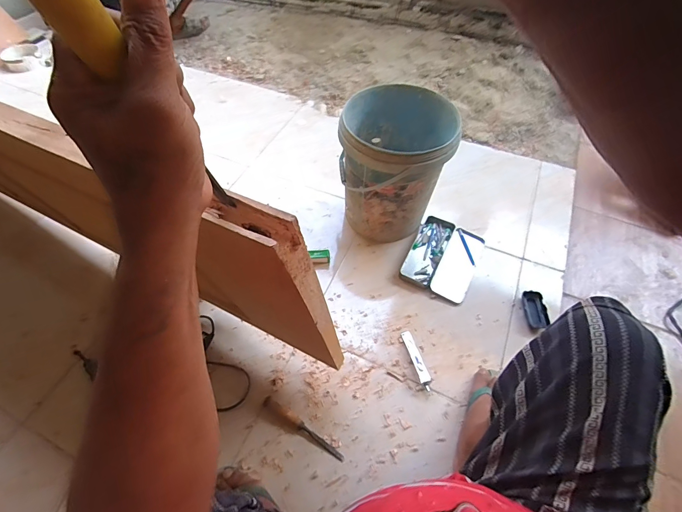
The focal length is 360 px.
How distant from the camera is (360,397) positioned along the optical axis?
885 mm

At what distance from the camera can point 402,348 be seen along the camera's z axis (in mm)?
951

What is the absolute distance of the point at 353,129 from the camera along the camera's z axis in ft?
3.40

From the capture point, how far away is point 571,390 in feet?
1.47

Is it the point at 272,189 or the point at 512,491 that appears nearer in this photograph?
the point at 512,491

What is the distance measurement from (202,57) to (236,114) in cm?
53.9

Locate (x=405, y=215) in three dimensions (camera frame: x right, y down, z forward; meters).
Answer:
(0.186, -0.118, 1.054)

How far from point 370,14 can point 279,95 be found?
98.7 centimetres

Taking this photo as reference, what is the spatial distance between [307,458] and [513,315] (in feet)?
2.14

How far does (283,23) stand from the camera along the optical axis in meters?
1.99

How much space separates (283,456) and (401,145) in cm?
90.7

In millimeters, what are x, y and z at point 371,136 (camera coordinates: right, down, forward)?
(91, -365, 1094)

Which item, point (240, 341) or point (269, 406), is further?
point (240, 341)

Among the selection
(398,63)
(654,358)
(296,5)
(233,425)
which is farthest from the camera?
(296,5)

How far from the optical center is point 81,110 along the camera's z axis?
18.2 cm

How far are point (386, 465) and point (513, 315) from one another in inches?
20.57

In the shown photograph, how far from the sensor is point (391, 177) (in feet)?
2.92

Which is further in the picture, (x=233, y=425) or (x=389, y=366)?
(x=389, y=366)

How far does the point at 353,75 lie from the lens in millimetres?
1709

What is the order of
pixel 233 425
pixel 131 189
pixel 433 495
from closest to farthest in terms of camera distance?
1. pixel 131 189
2. pixel 433 495
3. pixel 233 425

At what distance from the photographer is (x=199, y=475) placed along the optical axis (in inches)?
10.42

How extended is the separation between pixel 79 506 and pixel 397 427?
72.6cm

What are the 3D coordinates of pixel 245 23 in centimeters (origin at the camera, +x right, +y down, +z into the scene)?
(-54.4, -130.8, 196.6)
